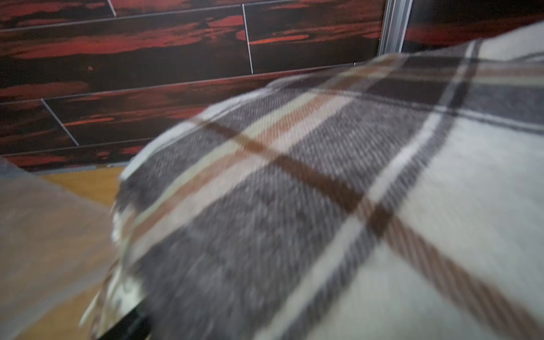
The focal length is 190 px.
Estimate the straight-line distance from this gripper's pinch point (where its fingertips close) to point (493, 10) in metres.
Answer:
0.370

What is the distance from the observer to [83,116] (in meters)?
0.429

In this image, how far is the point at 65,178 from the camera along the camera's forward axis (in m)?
0.433

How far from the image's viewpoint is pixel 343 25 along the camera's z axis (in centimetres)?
37.3

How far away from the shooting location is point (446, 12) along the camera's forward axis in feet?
0.908

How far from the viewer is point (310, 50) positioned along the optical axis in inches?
15.41

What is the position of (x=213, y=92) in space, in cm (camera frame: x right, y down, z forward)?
(-13.1, -15.8, 42.1)

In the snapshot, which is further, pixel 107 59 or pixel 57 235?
pixel 107 59

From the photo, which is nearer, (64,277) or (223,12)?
(64,277)

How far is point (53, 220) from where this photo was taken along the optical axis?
319 millimetres

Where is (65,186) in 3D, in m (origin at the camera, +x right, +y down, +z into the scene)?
(-0.439, 0.035, 0.403)

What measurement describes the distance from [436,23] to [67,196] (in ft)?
2.318

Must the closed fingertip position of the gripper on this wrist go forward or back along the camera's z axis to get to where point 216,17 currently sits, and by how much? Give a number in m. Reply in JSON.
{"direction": "forward", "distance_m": 0.256}

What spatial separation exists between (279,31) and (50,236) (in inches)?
19.63

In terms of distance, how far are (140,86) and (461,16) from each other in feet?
1.830

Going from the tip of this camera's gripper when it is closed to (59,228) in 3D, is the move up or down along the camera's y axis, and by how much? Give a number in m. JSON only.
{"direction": "down", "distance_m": 0.038}

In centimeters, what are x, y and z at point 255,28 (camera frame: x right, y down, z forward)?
(-3.3, -25.1, 36.5)

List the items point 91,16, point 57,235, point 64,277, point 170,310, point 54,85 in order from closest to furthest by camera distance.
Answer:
point 170,310
point 64,277
point 57,235
point 91,16
point 54,85

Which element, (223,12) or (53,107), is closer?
(223,12)

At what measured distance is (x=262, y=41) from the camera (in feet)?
1.237

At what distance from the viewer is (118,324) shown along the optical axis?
0.065 meters

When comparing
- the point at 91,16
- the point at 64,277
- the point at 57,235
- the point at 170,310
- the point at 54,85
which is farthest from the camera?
the point at 54,85

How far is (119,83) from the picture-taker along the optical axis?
0.398 m

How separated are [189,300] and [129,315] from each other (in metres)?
0.026

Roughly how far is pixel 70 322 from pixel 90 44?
0.423 meters

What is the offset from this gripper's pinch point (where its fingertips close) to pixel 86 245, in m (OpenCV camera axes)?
(-0.266, 0.051, 0.175)

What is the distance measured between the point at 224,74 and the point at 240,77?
3.3 centimetres
